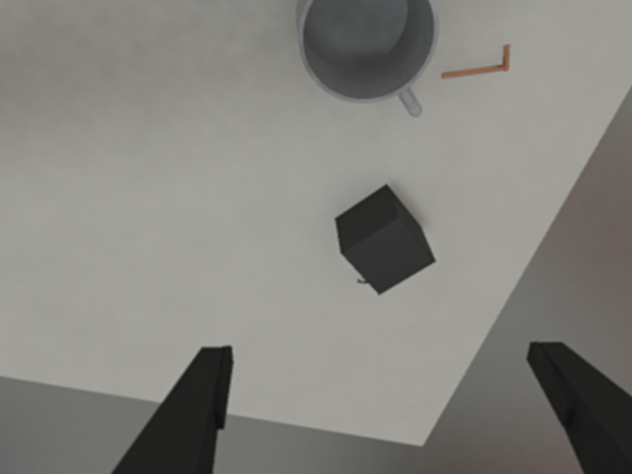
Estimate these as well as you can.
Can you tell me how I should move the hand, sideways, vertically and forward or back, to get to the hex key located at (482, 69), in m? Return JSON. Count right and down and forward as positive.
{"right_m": 0.130, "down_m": -0.007, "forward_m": 0.312}
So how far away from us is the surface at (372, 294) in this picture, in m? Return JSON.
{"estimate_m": 0.544}
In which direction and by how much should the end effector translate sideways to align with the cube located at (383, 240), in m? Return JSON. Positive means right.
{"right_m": 0.052}
